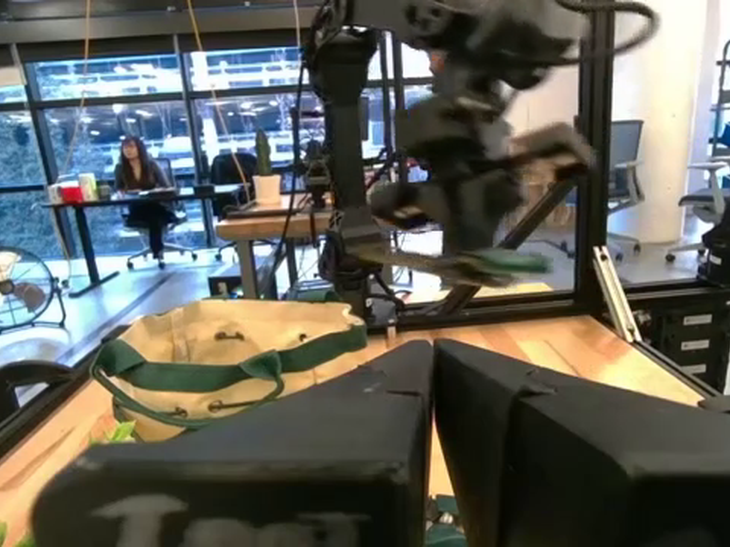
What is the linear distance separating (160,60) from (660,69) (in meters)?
4.103

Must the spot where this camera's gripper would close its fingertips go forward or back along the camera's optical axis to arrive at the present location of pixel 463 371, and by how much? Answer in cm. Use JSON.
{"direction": "back", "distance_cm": 2.5}

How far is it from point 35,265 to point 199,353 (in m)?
3.898

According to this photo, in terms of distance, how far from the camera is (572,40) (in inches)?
14.03

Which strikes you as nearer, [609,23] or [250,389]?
[250,389]

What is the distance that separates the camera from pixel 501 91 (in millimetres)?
399

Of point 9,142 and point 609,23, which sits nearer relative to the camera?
point 609,23

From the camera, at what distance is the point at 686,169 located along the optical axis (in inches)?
146.74

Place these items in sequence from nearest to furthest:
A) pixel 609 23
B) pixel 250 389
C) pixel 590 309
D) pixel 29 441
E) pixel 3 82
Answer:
pixel 250 389, pixel 29 441, pixel 609 23, pixel 590 309, pixel 3 82

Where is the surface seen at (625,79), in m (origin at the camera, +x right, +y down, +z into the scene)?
(2.091, -1.553, 3.838)

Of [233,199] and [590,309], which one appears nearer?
[590,309]

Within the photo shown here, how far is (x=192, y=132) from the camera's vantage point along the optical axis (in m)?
4.407

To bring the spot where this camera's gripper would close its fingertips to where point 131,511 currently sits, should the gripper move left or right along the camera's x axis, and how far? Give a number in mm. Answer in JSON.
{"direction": "left", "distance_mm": 32}

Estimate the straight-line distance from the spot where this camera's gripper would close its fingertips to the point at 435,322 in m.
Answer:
0.654

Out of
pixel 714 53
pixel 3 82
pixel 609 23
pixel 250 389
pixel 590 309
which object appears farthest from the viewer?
pixel 3 82

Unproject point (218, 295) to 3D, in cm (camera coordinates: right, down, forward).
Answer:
(-77.8, 11.9, 265.8)

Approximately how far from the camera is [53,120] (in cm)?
438.4

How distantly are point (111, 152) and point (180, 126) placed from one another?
646 millimetres

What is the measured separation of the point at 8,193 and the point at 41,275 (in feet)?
4.383

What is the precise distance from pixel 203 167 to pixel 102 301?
1425 mm

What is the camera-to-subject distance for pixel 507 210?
0.385m

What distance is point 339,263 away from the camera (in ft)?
2.321

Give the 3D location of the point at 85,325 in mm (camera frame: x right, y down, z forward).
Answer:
(-1904, 360, 3428)

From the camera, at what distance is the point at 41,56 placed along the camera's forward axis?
4.308 metres

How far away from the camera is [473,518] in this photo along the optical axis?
7.1 cm

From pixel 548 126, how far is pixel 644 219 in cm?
421.0

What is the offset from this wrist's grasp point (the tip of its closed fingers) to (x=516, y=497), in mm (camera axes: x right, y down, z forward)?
(2, 6, -53)
